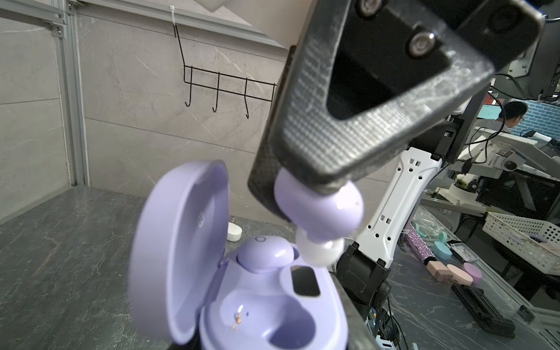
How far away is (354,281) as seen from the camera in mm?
387

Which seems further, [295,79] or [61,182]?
[61,182]

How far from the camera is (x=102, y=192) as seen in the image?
0.641 meters

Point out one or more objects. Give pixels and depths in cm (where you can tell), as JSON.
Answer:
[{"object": "open charging case", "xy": [267, 322]}, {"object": "seated earbud", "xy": [264, 255], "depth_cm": 8.0}]

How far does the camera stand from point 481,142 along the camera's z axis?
0.716m

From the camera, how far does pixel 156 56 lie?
57.5cm

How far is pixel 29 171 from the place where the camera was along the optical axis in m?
0.542

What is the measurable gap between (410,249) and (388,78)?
2.547 feet

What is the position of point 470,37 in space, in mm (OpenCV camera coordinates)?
(64, -43, 74)

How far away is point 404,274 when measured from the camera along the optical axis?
2.018 ft

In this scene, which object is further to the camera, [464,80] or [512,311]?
[512,311]

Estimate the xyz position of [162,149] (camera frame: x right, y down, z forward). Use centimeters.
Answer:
(-36.2, -7.5, 67.3)

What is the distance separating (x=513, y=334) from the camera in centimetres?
50.5

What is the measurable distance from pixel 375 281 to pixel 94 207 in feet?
2.226

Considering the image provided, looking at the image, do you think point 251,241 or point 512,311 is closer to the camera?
point 251,241

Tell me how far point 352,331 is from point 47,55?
2.663 ft

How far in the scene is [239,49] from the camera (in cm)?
56.7

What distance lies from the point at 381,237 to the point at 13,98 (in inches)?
31.83
